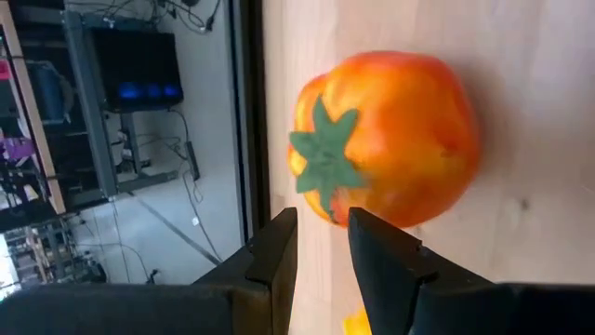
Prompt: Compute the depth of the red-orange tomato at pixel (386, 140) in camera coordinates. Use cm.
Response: 10.3 centimeters

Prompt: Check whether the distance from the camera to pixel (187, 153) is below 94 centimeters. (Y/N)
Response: N

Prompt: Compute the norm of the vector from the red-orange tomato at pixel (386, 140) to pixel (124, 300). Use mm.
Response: 88 millimeters

